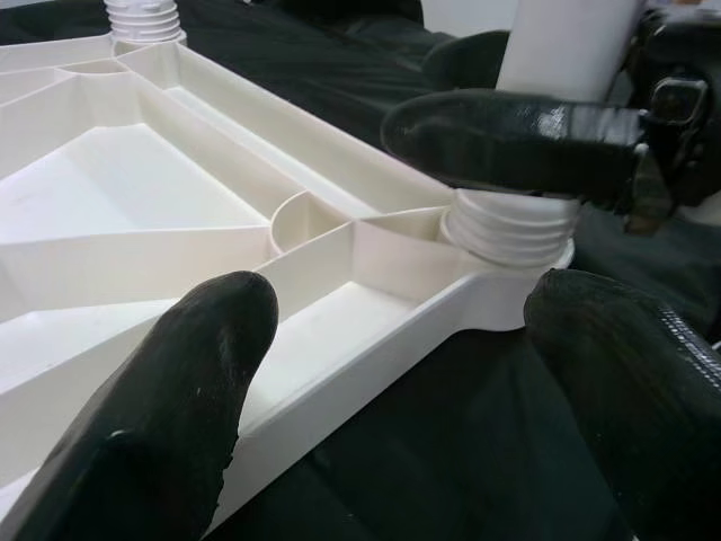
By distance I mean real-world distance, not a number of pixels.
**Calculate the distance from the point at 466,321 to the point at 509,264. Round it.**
The actual distance between the point at 466,321 and the point at 509,264 is close to 1 inch.

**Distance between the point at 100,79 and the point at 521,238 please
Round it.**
Between the point at 100,79 and the point at 521,238, the distance is 9 inches.

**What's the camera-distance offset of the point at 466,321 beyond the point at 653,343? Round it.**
Behind the point at 653,343, at a greater camera distance, sits the point at 466,321, by 4 inches.

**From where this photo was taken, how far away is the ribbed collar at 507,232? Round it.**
The distance from the camera to the ribbed collar at 507,232 comes out to 6 inches.

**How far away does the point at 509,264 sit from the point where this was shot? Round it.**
The point at 509,264 sits 6 inches from the camera.

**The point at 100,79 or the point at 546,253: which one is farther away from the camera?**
Of the point at 100,79 and the point at 546,253, the more remote from the camera is the point at 100,79.

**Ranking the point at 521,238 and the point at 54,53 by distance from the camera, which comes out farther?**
Between the point at 521,238 and the point at 54,53, the greater distance from the camera belongs to the point at 54,53.

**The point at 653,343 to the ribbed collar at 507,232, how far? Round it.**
A straight line from the point at 653,343 to the ribbed collar at 507,232 would be 3 inches long.

